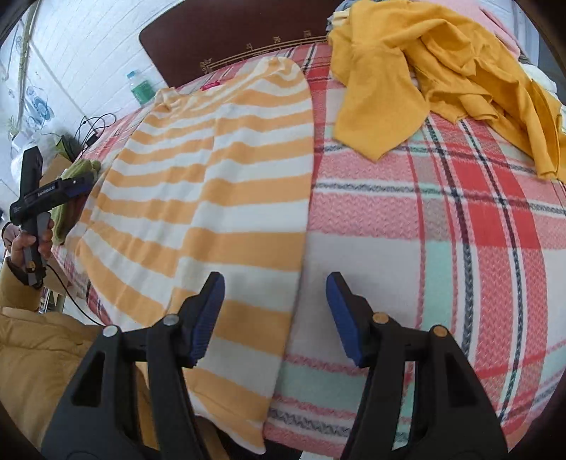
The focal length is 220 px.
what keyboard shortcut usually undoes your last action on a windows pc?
ctrl+z
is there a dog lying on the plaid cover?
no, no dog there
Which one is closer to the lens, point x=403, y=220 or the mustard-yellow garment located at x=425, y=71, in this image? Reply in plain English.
In the depth comparison of point x=403, y=220 and the mustard-yellow garment located at x=425, y=71, the closer one is point x=403, y=220.
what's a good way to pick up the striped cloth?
pinch it by an edge and lift slowly
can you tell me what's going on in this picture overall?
a striped yellow and white cloth is spread out over a red and white plaid cover, with a mustard-yellow cloth bunched up near the top right. black gripper fingers reach in from the bottom. at the left edge a hand is holding another black gripper device.
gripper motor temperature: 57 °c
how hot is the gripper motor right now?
57 °c
